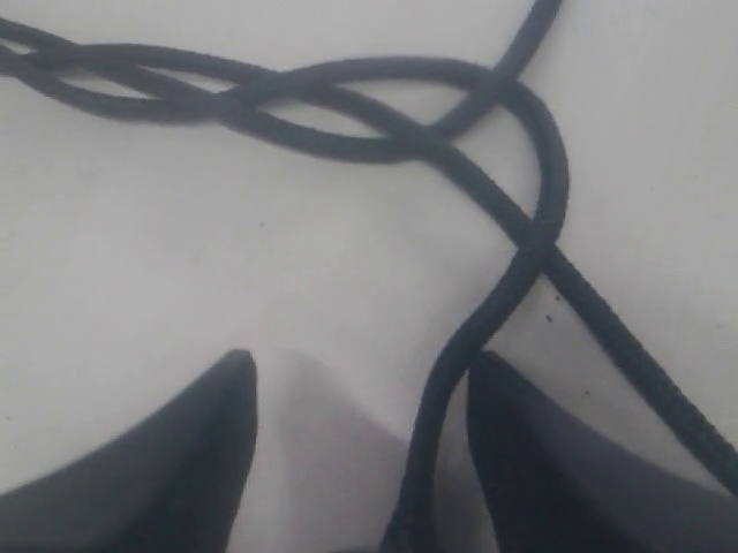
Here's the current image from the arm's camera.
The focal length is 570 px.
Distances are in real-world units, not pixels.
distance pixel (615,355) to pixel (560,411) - 4 cm
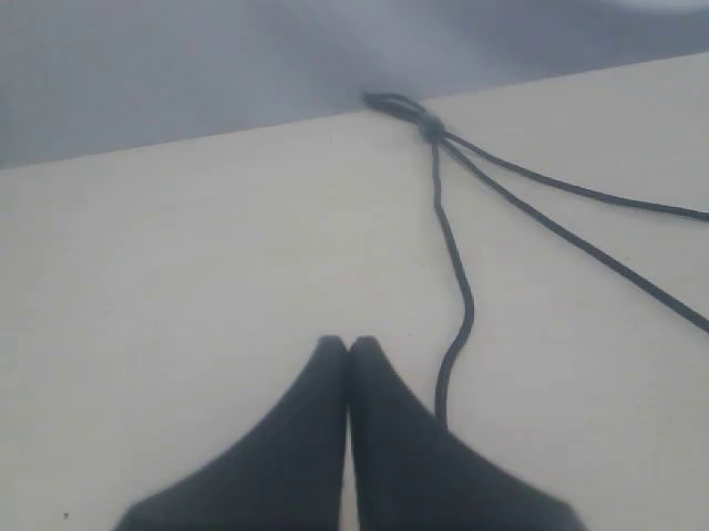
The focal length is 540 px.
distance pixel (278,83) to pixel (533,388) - 47 cm
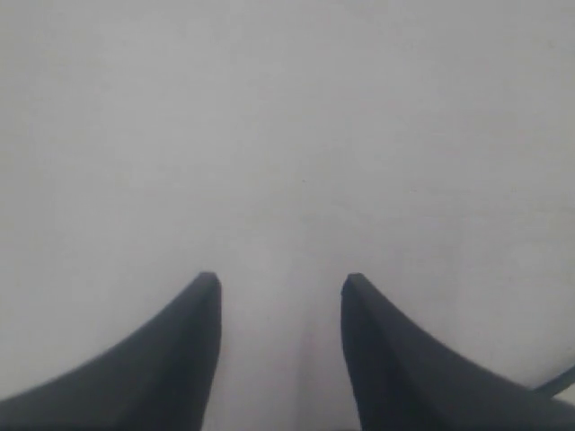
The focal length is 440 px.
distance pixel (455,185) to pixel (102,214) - 21 cm
